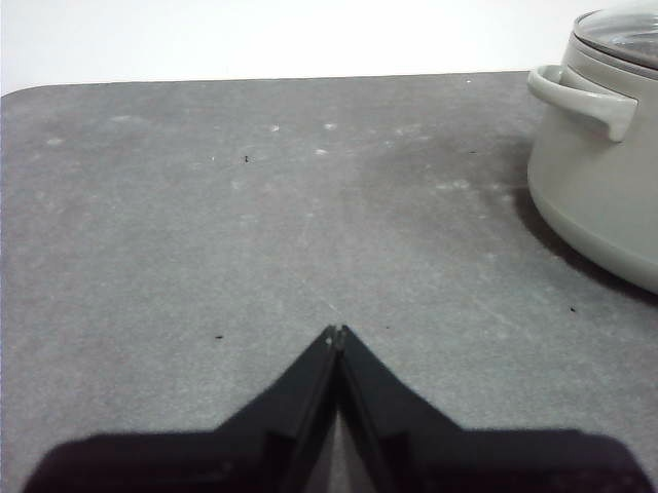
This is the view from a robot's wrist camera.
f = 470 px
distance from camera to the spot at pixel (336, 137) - 0.529 metres
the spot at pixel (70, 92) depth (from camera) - 0.656 metres
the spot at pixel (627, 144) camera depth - 0.265 metres
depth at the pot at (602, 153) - 0.280 metres
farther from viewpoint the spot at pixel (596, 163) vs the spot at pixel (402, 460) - the spot at pixel (596, 163)
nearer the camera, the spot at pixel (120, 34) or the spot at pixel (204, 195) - the spot at pixel (204, 195)
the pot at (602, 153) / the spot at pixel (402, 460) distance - 0.280 metres
